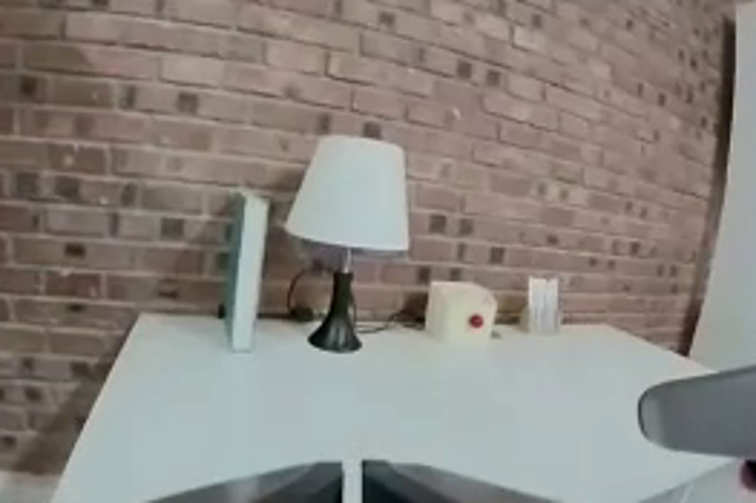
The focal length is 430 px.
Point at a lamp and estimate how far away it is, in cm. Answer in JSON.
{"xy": [355, 194], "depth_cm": 63.1}
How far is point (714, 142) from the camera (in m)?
1.212
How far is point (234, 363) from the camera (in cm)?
60.4
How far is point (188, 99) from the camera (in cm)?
70.2
